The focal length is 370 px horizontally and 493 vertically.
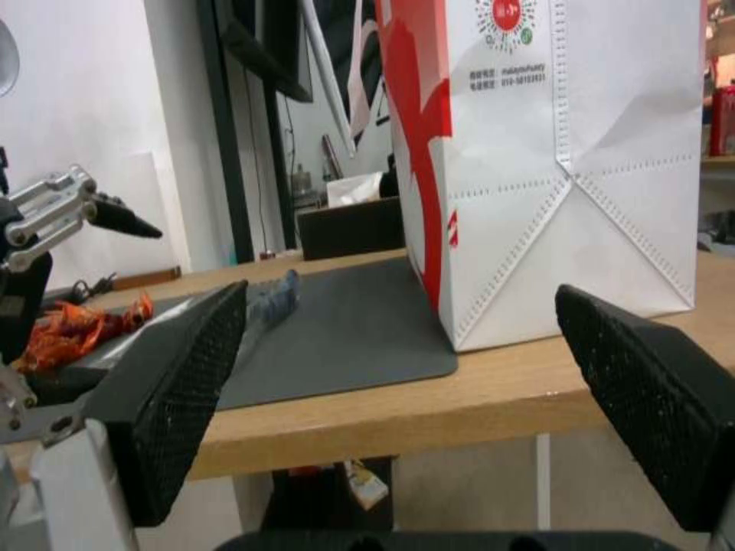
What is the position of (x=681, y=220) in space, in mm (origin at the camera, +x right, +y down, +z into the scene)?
(244, -34, 286)

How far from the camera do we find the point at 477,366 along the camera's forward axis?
0.282m

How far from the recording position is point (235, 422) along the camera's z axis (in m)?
0.272

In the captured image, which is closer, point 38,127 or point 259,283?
point 259,283

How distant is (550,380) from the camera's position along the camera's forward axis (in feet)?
0.818

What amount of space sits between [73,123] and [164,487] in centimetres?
109.6

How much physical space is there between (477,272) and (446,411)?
0.294 feet

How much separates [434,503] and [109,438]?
1295 millimetres

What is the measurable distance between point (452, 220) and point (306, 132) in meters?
2.630

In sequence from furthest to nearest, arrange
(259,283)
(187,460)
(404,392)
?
(259,283), (404,392), (187,460)

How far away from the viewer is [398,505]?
122.8 cm

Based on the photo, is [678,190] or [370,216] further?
[370,216]

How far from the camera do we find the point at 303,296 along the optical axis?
1.790 ft

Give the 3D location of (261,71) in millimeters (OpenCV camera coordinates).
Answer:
(-340, -490, 1160)

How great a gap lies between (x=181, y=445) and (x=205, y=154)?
1.119 m

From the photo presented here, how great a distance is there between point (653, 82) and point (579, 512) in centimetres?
114.7

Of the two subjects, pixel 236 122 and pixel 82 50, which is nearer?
pixel 82 50

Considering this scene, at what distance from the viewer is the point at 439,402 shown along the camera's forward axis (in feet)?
0.822

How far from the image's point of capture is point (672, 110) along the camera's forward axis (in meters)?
0.272

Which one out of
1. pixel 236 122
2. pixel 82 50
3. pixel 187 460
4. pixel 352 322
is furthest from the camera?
pixel 236 122

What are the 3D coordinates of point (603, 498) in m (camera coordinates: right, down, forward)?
(0.733, 0.516, 1.149)

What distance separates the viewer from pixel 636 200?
0.282 meters

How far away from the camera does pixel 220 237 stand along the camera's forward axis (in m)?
1.115
